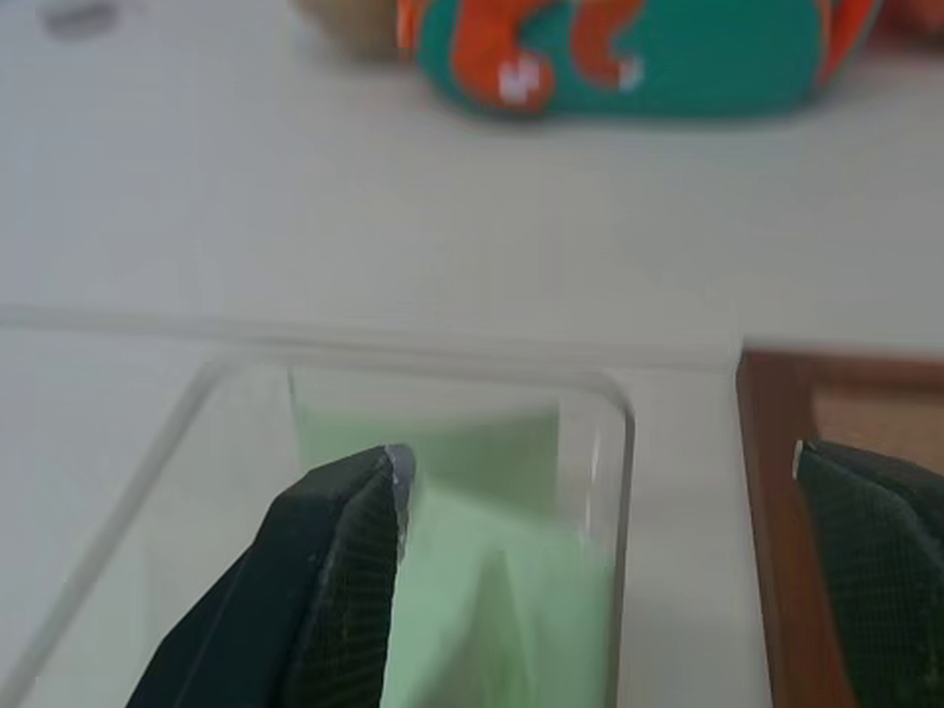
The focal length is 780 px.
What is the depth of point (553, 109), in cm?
37.0
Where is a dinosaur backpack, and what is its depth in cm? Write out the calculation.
Location: (620, 18)
Endpoints: (400, 18), (872, 18)
Size in the image = 872 - 400 = 472 px
True size ~ 22.1 cm
Distance = focal length * true size / size in the image = 780 * 22.1 / 472 = 36.5 cm
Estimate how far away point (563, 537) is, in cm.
18.9
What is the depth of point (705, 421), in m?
0.23
